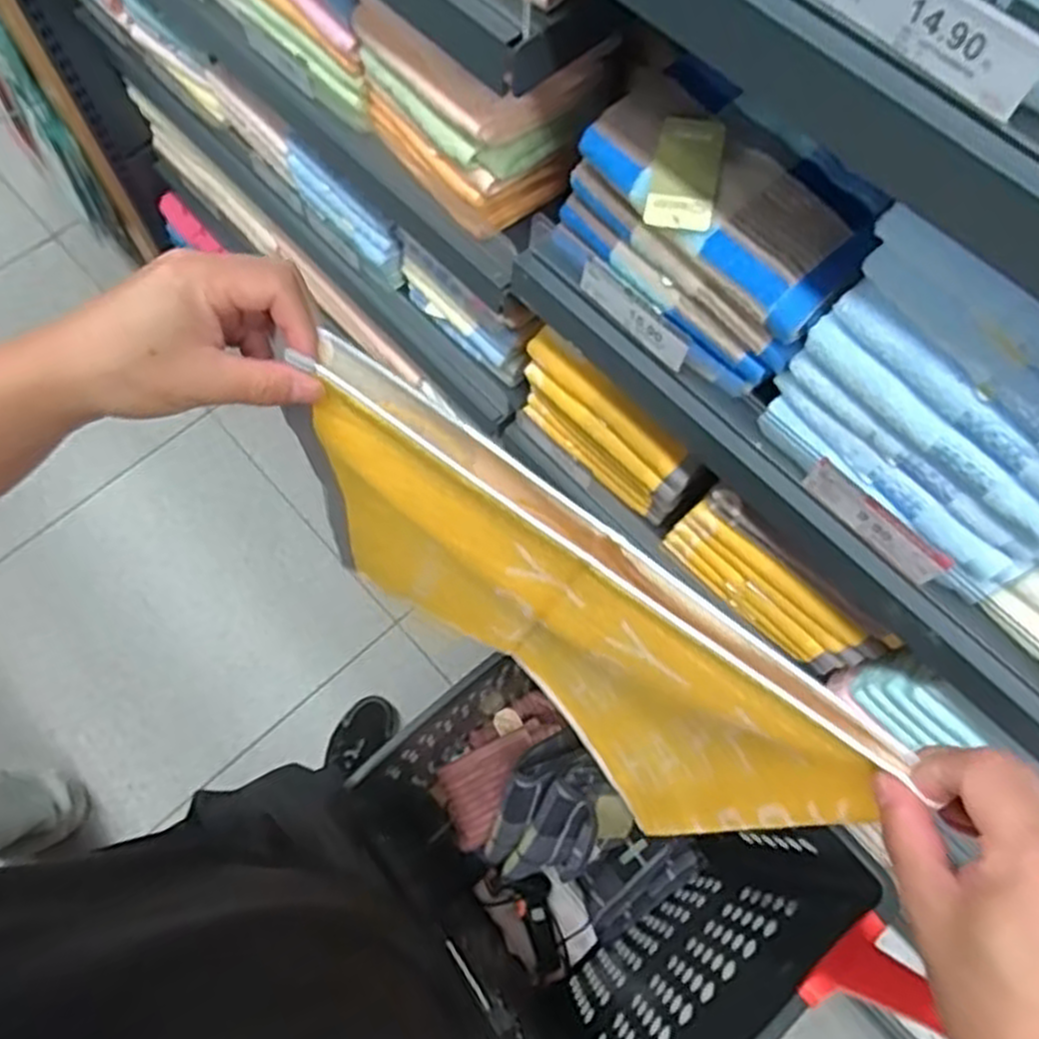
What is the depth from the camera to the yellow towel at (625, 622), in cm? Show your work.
Edge pixels: (287, 356), (872, 796)
Actual size parallel to the image plane ≈ 47.7 cm
Size in the image = sqrt((872 - 287)^2 + (796 - 356)^2) = 732 px
Focal length ≈ 800 px
Distance = focal length * actual size / size in the image = 800 * 47.7 / 732 = 52.1 cm
